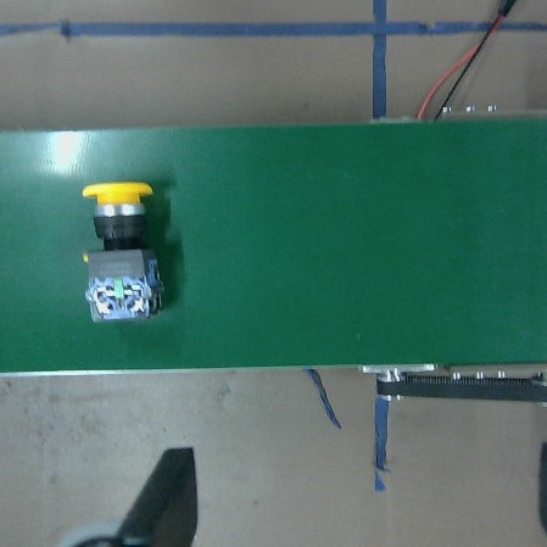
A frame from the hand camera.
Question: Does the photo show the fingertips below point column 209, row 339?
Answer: yes

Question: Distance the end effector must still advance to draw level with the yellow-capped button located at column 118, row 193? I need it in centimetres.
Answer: 19.0 centimeters

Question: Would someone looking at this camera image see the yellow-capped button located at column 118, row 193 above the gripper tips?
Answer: yes

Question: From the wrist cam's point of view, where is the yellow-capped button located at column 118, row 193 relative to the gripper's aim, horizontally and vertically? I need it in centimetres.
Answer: left by 13.5 centimeters; up by 7.4 centimeters

